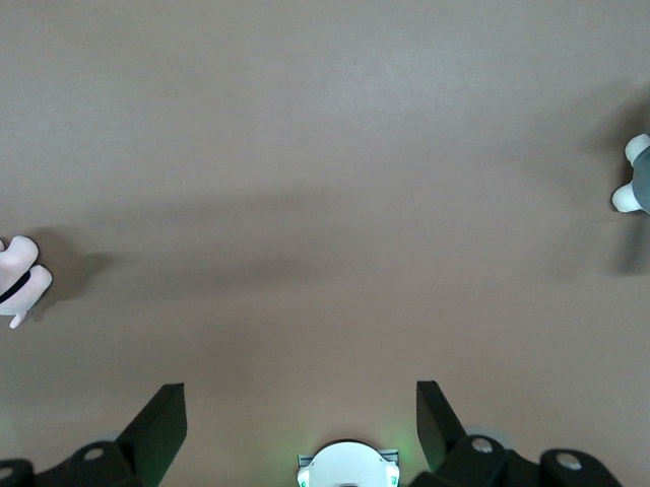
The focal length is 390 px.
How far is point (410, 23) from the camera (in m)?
0.53
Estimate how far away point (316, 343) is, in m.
0.66
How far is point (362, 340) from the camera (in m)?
0.66
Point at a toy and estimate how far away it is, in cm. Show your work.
Location: (25, 281)
Edges: (26, 237), (26, 316)
Size in pixels = 316 - 237 = 79 px
Physical size: about 13.0 cm
Distance = focal length * physical size / size in pixels = 390 * 13.0 / 79 = 64.2 cm
